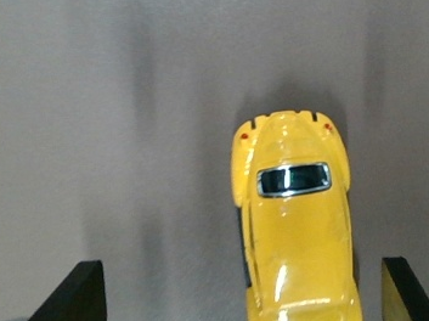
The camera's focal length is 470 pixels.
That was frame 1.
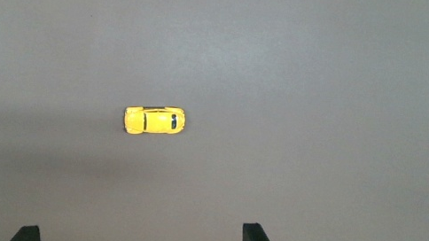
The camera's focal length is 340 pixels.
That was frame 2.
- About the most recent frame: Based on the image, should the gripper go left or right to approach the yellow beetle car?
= left
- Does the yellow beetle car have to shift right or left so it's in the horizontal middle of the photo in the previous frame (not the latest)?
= left
